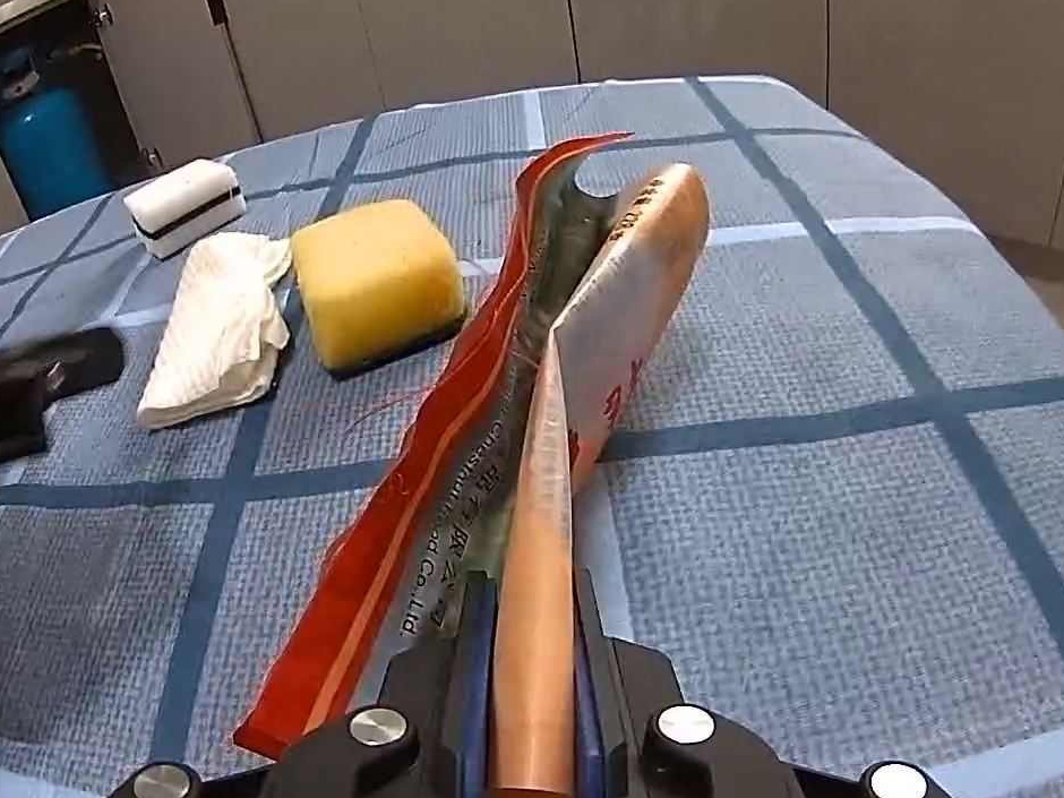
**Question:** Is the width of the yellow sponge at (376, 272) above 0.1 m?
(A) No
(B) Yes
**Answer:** A

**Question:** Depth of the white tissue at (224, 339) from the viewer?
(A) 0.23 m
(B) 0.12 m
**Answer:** A

